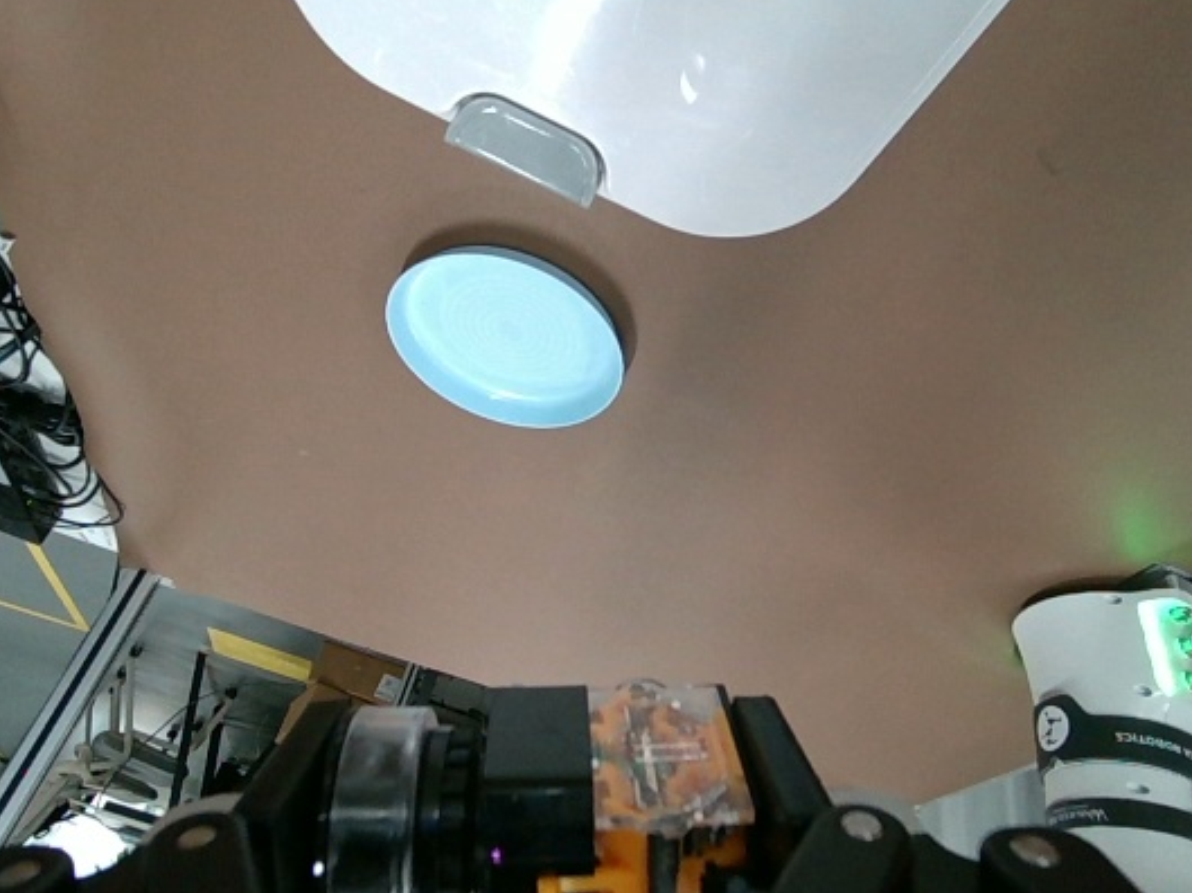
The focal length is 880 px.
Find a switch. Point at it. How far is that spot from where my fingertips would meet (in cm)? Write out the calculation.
Where the fingertips would meet: pixel (542, 729), depth: about 16.4 cm
Switch: pixel (629, 770), depth: about 13.7 cm
Ahead = object depth - fingertip depth = 13.7 - 16.4 = -2.7 cm
Right of the fingertips: about 1.6 cm
Down from the fingertips: about -0.3 cm
Distance = sqrt(ahead^2 + right^2 + down^2) = sqrt((-2.7)^2 + 1.6^2 + (-0.3)^2) = 3.2 cm
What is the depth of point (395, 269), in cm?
66.0
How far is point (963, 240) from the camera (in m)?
0.527
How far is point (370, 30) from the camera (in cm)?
33.3
